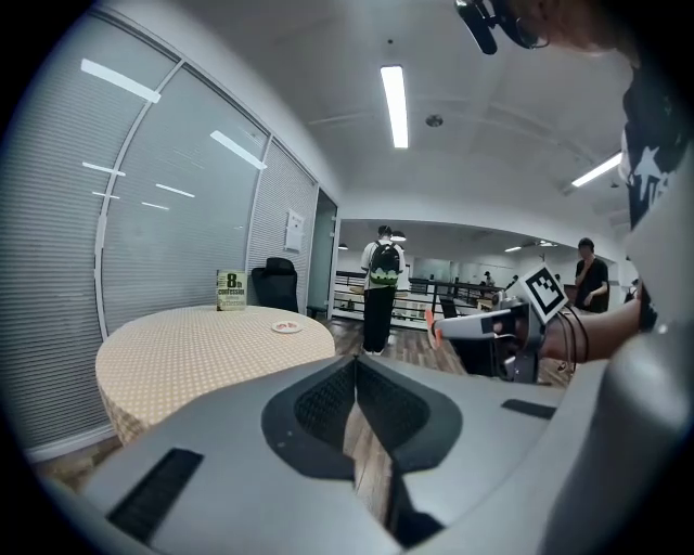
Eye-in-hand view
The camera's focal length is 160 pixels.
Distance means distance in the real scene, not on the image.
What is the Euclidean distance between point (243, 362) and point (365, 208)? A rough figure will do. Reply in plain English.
That's roughly 3.2 m.

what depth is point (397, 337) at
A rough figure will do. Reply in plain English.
Point (397, 337) sits about 2.6 m away.

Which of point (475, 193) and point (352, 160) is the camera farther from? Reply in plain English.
point (352, 160)

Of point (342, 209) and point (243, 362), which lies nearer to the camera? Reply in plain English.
Point (243, 362) is nearer the lens.

